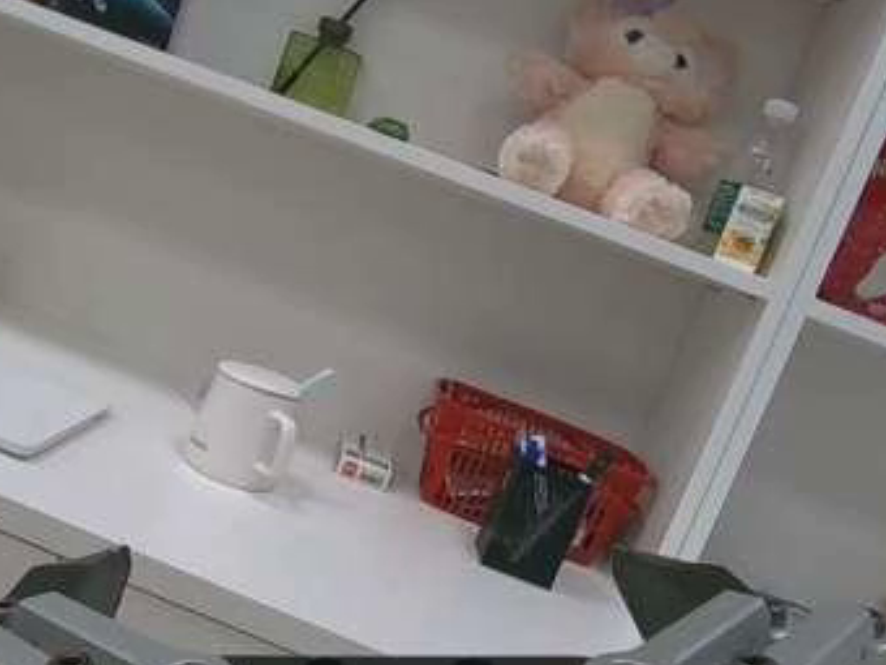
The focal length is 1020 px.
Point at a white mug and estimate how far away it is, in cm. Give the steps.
Position in the image: (241, 444)
Edges: (225, 483), (268, 371)
Apparent span = sqrt((268 - 225)^2 + (483 - 371)^2) = 120 px
Physical span: about 10.4 cm
Depth = focal length * physical span / apparent span = 1020 * 10.4 / 120 = 88.4 cm
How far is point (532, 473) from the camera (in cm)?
92.1
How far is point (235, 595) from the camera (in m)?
0.684
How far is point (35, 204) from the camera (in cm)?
124.4
